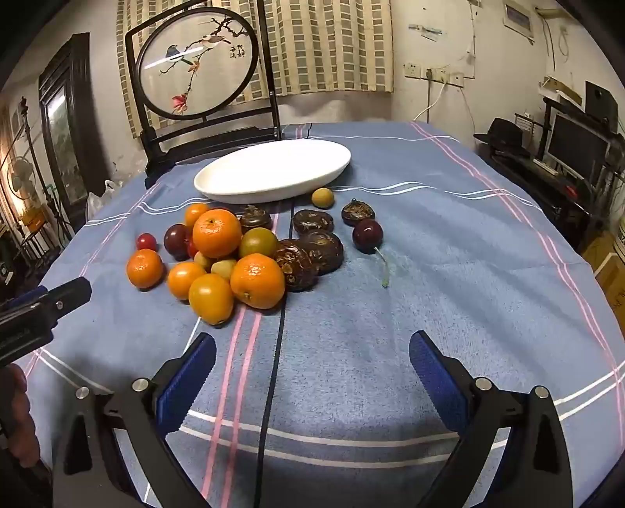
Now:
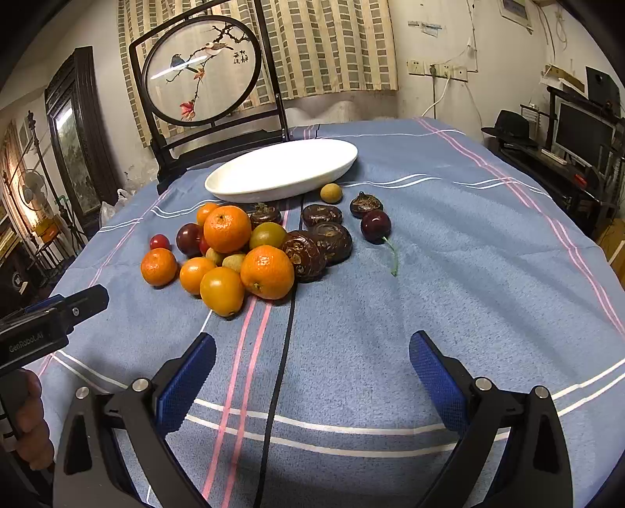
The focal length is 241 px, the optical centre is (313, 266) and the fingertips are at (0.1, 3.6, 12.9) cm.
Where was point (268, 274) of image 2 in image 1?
[259, 284]
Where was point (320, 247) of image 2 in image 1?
[312, 257]
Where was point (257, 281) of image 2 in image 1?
[247, 290]
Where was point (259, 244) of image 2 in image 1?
[249, 252]
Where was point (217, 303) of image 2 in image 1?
[206, 310]
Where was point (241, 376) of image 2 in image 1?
[232, 387]
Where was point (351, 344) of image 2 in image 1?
[343, 357]
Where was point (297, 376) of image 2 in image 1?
[288, 389]
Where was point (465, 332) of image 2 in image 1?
[453, 347]
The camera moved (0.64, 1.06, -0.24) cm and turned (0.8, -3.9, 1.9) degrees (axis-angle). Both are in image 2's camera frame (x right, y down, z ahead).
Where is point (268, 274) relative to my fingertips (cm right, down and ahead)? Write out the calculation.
Match in image 1: (259, 284)
Lens distortion: small
Without the rotation = (259, 284) rotated by (-0.8, 3.9, -1.9) degrees = (277, 289)
Parallax in y = 289 - 274 = 15 px
Pixels from centre = 289 - 266 = 23 px
Depth = (focal length * move down - pixels from centre * move ahead) / parallax = (241 * 1.06 - 23 * (-0.24)) / 15 = (255.46 - (-5.52)) / 15 = 260.98 / 15 = 17.4 cm
Right of the camera = (x - centre x) * depth / focal length = (268 - 313) * 17.4 / 241 = -3.2 cm
Down from the camera = (y - centre y) * depth / focal length = (274 - 266) * 17.4 / 241 = 0.6 cm
Offset = (right, down, depth) - fingertips = (-3.2, 0.6, 17.4) - (0.1, 3.6, 12.9) = (-3.3, -3.0, 4.5) cm
Is that point where the fingertips would close? no
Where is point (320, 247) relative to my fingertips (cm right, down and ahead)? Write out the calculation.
Match in image 1: (312, 257)
Lens distortion: small
Without the rotation = (312, 257) rotated by (-0.8, 3.9, -1.9) degrees = (328, 260)
Parallax in y = 260 - 247 = 13 px
Pixels from centre = 260 - 266 = -6 px
Depth = (focal length * move down - pixels from centre * move ahead) / parallax = (241 * 1.06 - (-6) * (-0.24)) / 13 = (255.46 - 1.44) / 13 = 254.02 / 13 = 19.5 cm
Right of the camera = (x - centre x) * depth / focal length = (320 - 313) * 19.5 / 241 = 0.6 cm
Down from the camera = (y - centre y) * depth / focal length = (247 - 266) * 19.5 / 241 = -1.5 cm
Offset = (right, down, depth) - fingertips = (0.6, -1.5, 19.5) - (0.1, 3.6, 12.9) = (0.5, -5.1, 6.6) cm
Is that point where the fingertips would close? no
